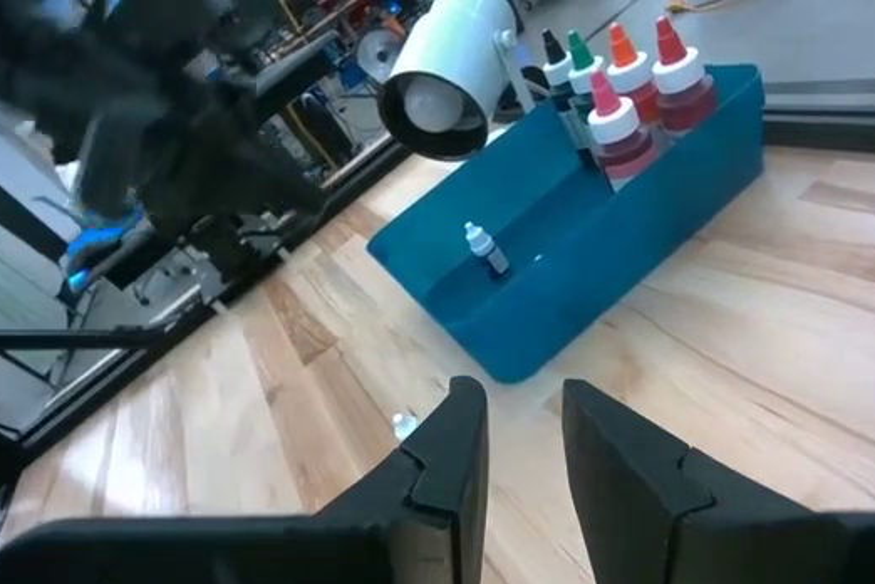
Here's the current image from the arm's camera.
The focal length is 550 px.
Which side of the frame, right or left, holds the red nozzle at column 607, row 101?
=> Right.
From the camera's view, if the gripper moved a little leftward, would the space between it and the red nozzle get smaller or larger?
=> Larger.
